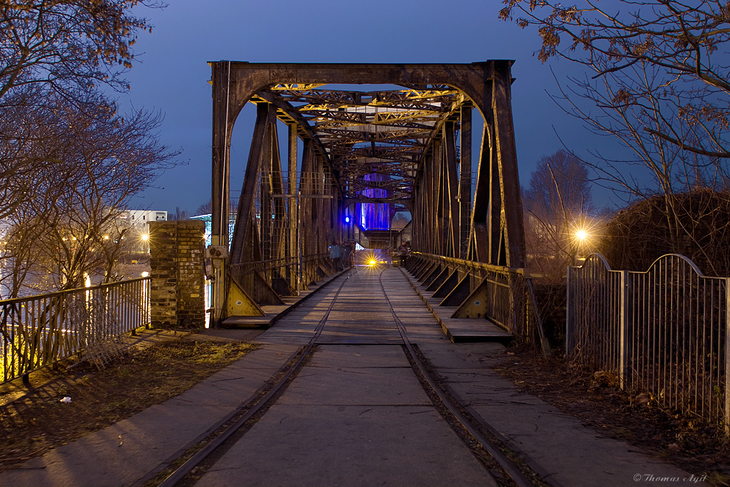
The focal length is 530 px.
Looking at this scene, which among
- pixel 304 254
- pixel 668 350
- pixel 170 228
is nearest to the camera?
pixel 668 350

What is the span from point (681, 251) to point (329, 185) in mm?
28819

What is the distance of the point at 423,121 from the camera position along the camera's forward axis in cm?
2354

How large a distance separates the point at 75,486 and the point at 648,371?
5.35m

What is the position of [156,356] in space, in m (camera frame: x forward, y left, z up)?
(8.28, 3.29, -1.78)

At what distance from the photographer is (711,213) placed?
648cm

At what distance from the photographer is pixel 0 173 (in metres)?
6.09

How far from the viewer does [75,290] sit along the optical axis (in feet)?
23.9

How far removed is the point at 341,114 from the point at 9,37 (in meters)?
17.5

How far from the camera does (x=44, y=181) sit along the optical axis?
848cm

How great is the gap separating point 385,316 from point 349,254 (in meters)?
35.3

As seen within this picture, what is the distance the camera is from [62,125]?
8677mm

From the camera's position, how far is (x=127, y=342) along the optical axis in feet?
28.8

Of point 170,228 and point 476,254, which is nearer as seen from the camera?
point 170,228

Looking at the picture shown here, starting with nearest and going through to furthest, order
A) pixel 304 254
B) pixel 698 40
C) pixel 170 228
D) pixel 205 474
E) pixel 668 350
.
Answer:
pixel 205 474 → pixel 698 40 → pixel 668 350 → pixel 170 228 → pixel 304 254

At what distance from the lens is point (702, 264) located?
6.74 meters

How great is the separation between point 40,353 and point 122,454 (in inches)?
131

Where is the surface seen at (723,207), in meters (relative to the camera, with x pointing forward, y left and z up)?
(6.46, -4.41, 0.44)

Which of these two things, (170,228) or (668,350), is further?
(170,228)

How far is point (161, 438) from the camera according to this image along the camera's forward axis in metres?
4.60

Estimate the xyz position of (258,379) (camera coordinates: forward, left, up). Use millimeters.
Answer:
(6972, 1411, -1801)

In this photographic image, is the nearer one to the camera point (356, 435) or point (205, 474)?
point (205, 474)

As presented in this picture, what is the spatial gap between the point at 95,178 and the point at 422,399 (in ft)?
25.7
